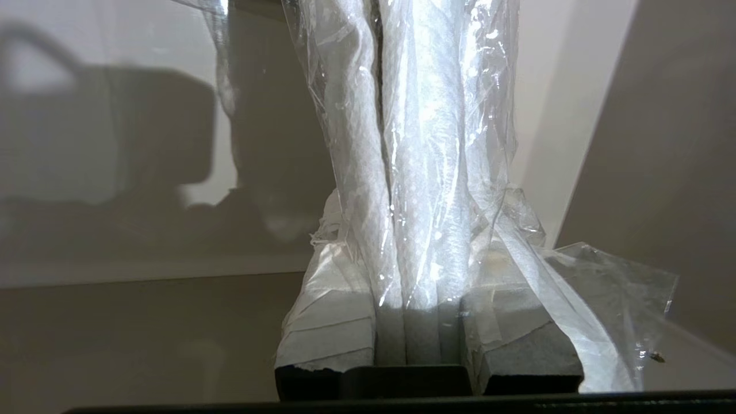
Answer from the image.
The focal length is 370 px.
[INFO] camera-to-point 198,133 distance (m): 0.50
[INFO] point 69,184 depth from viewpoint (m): 0.47
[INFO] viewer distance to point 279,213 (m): 0.58
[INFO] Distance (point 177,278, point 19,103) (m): 0.28
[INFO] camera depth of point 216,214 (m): 0.55
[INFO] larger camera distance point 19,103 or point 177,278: point 177,278
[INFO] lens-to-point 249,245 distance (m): 0.58
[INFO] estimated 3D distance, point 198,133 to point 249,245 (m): 0.18
